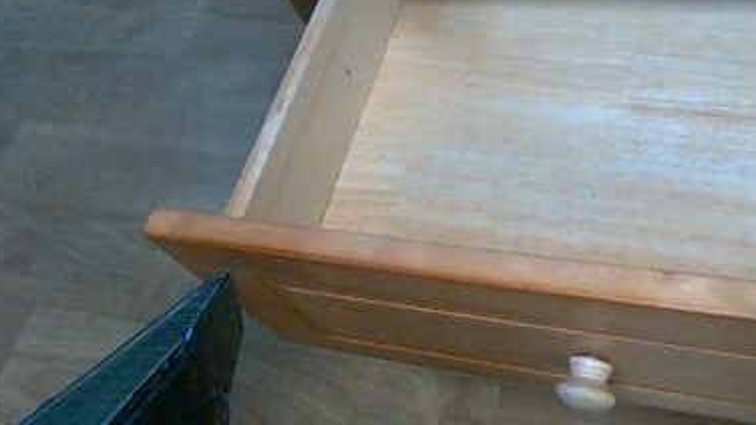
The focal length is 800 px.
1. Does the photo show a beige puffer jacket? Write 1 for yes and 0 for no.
0
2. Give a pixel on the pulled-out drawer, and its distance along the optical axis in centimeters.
column 445, row 274, 29.9 centimetres
